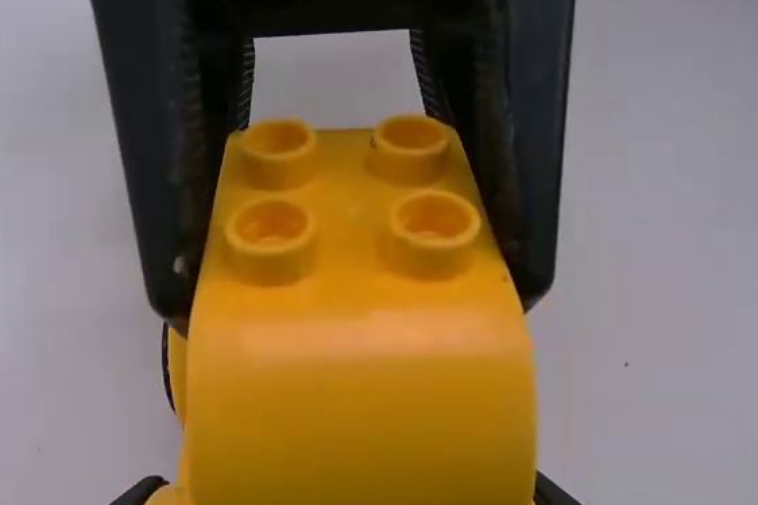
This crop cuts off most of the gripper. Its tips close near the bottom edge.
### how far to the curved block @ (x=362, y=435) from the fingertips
About 0.05m

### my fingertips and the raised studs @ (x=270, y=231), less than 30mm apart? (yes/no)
No

